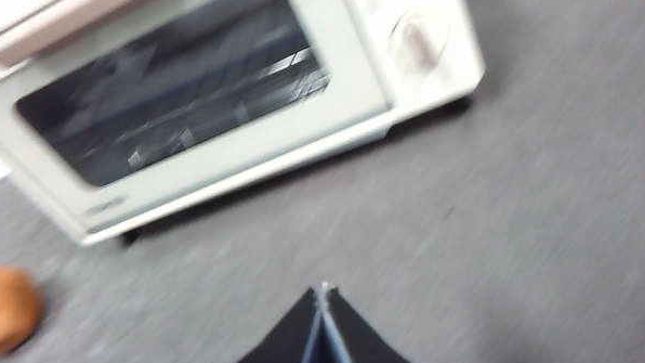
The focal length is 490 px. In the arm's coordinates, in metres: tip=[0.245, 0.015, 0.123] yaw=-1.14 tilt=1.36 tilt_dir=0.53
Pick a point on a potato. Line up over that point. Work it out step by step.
Potato: at (3, 309)
Going straight down, the gripper lands: below the image
Gap right in the image ≈ -0.307 m
Gap up in the image ≈ 0.175 m
Image right, in the arm's axes = (cos(yaw), sin(yaw)) = (cos(-1.14), sin(-1.14)) = (0.418, -0.909)
Image up, in the arm's axes = (-sin(yaw), cos(yaw)) = (0.909, 0.418)
Move = gap right × image right + gap up × image up = -0.307 × (0.418, -0.909) + 0.175 × (0.909, 0.418) = (0.031, 0.352) m
New position = tip + move = (0.245, 0.015) + (0.031, 0.352) = (0.276, 0.367) m
Distance to move = √(0.031² + 0.352²) = 0.353 m
Lined up before moving (within 0.02 m)? 0.353 ≥ 0.02, so no
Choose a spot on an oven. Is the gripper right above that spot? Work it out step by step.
Oven: at (221, 88)
Going straight down, the gripper lands: below the image
Gap right in the image ≈ -0.081 m
Gap up in the image ≈ 0.241 m
Image right, in the arm's axes = (cos(yaw), sin(yaw)) = (cos(-1.14), sin(-1.14)) = (0.418, -0.909)
Image up, in the arm's axes = (-sin(yaw), cos(yaw)) = (0.909, 0.418)
Move = gap right × image right + gap up × image up = -0.081 × (0.418, -0.909) + 0.241 × (0.909, 0.418) = (0.185, 0.174) m
New position = tip + move = (0.245, 0.015) + (0.185, 0.174) = (0.430, 0.189) m
Distance to move = √(0.185² + 0.174²) = 0.254 m
Lined up (within 0.02 m)? 0.254 ≥ 0.02, so no
